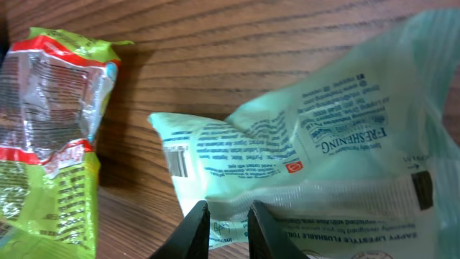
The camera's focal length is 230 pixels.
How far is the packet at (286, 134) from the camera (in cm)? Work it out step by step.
Physical size ≈ 12.0 cm
Edge pixels: (159, 134), (448, 134)
Size in the image = 448 - 159 = 289 px
Distance = focal length · physical size / size in the image = 230 · 12.0 / 289 = 9.6 cm
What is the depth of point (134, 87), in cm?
15.8
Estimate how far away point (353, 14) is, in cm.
9.7
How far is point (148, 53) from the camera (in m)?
0.15
